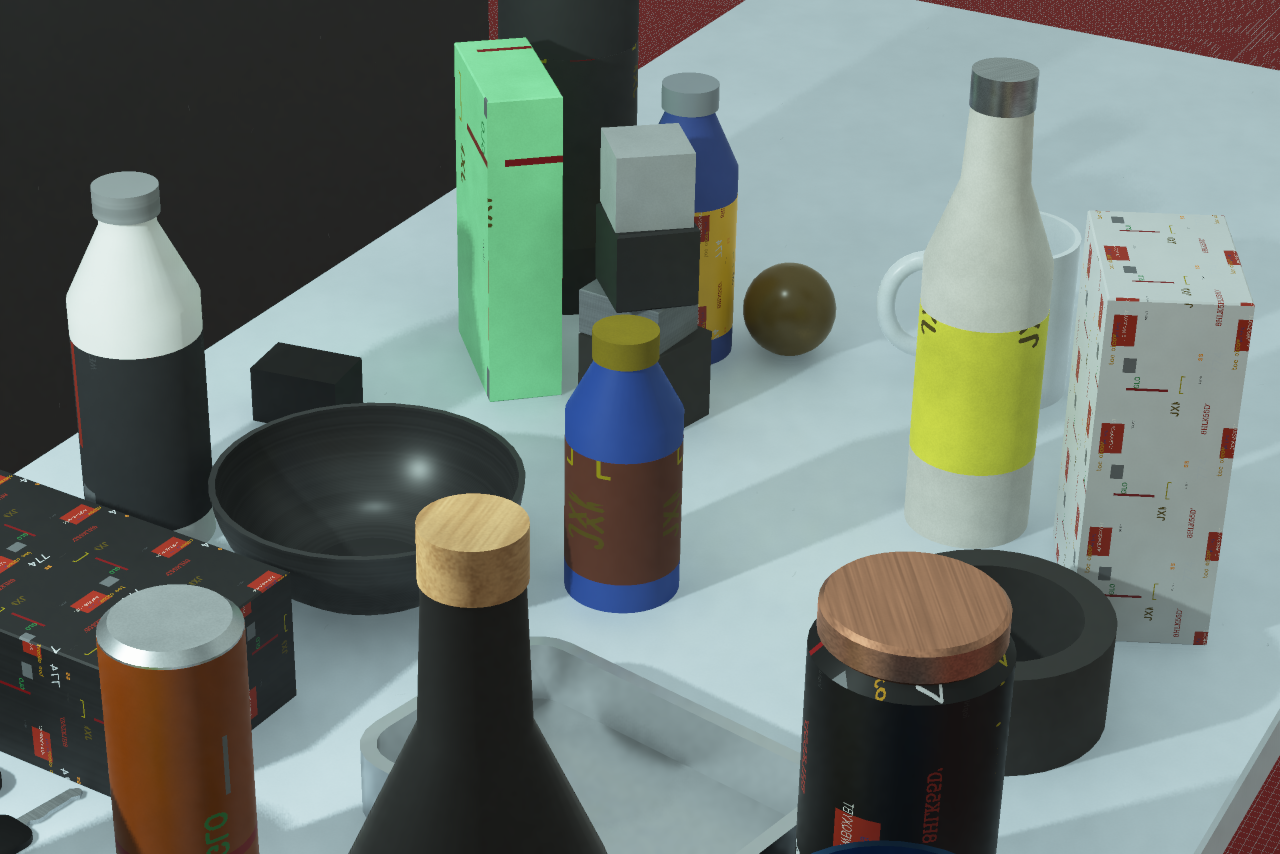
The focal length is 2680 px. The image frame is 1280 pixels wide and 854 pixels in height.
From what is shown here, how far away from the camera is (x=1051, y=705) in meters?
1.102

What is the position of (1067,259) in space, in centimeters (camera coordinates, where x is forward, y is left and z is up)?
(136.4, -21.8, 8.5)

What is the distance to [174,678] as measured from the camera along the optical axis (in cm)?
94.5

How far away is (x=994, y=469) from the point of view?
4.117 feet

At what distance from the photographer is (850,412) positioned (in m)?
1.393

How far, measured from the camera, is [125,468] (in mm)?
1226

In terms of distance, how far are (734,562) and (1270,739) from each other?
0.261 m

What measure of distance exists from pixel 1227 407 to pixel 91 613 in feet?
1.595

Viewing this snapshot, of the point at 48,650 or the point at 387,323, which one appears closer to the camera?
the point at 48,650

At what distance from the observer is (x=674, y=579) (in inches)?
48.37

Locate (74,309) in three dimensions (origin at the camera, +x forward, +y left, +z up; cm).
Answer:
(120.0, 25.4, 5.3)

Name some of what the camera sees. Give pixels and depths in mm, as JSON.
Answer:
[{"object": "bowl", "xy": [353, 496], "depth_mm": 1278}, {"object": "cube", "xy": [647, 266], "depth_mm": 1316}]

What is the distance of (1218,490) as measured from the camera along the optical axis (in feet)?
3.824

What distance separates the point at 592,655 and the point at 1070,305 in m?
0.384

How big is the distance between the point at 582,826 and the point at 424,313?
2.521 ft

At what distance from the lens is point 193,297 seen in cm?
121.1

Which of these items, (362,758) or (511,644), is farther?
(362,758)
